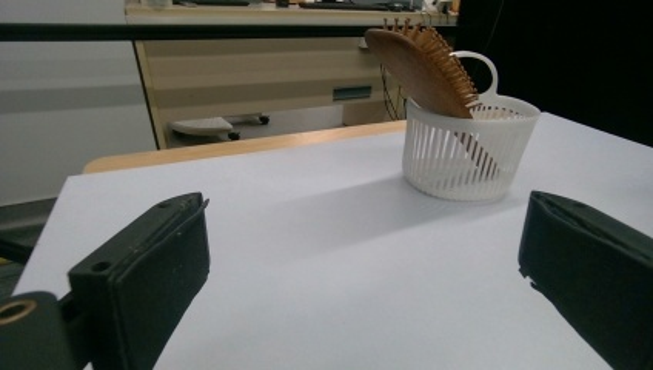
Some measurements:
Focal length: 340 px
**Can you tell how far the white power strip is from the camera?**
no white power strip visible

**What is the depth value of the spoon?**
not found

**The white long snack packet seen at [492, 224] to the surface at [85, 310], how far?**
white long snack packet not found

**What's the range from the camera to the surface at [262, 127]?**
2180 millimetres

